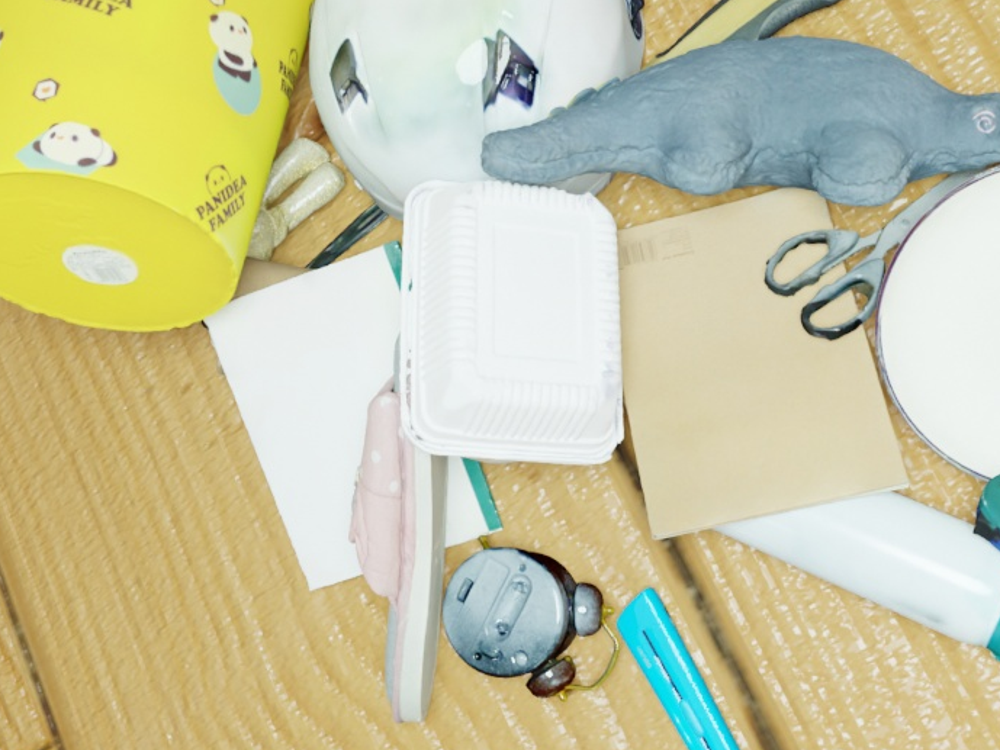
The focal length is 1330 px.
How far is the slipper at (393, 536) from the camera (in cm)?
85.1
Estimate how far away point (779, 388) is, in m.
0.802
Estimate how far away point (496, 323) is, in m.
0.753
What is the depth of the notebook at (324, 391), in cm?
90.8
